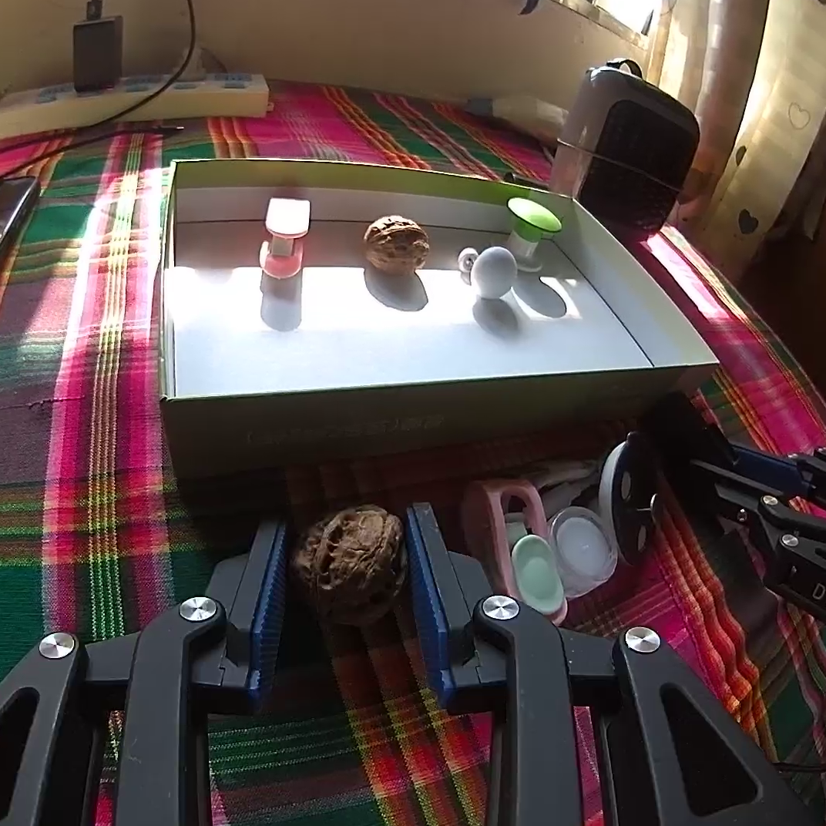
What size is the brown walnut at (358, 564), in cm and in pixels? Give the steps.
True size: about 2.7 cm
Endpoints: (306, 596), (405, 537)
Size in pixels = sqrt((405 - 306)^2 + (596 - 537)^2) = 115 px
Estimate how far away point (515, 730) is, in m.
0.049
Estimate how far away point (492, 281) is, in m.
0.210
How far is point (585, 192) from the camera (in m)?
0.297
